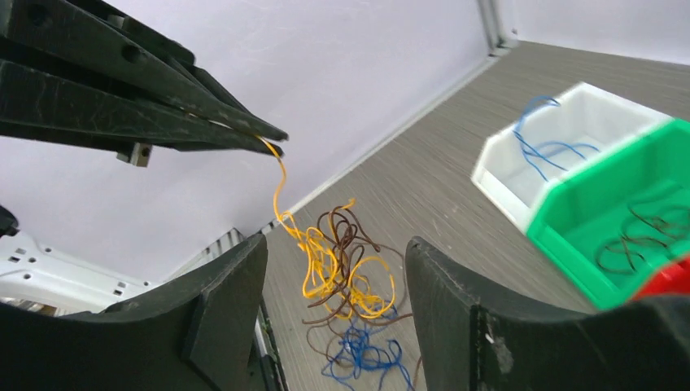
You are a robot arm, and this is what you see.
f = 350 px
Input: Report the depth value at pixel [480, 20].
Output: Around 0.769 meters.
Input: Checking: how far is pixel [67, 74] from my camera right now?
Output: Around 0.149 meters.
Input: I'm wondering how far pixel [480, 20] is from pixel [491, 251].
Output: Around 0.572 meters.
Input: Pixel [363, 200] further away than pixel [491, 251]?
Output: Yes.
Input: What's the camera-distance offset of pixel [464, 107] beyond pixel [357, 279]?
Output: Around 0.142 meters.
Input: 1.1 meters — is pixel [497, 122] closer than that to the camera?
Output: Yes.
